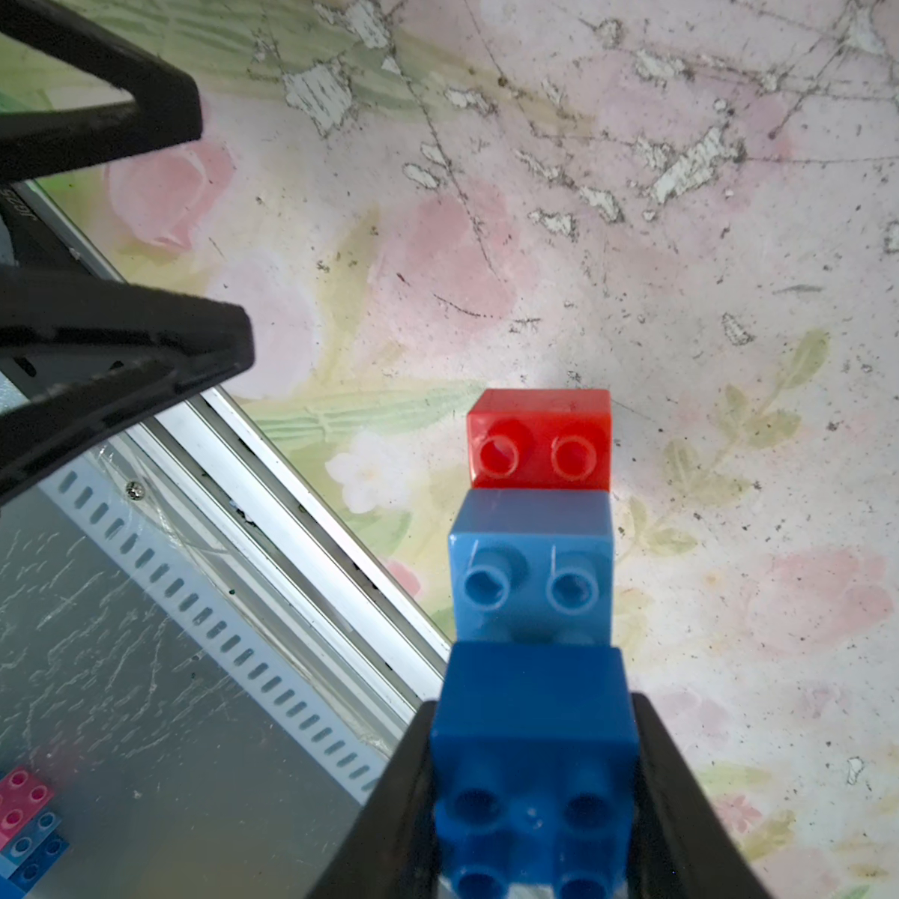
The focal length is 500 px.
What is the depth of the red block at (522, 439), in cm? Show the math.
Physical size: about 3.2 cm
Edge pixels: (468, 439), (610, 440)
Size in pixels = sqrt((610 - 468)^2 + (440 - 439)^2) = 142 px
Depth = focal length * physical size / size in pixels = 500 * 3.2 / 142 = 11.3 cm
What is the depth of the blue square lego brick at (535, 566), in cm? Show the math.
Physical size: about 3.1 cm
Edge pixels: (450, 564), (612, 568)
Size in pixels = sqrt((612 - 450)^2 + (568 - 564)^2) = 162 px
Depth = focal length * physical size / size in pixels = 500 * 3.1 / 162 = 9.6 cm
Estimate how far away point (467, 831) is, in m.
0.076
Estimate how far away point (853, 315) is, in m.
0.198
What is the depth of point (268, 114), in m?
0.205
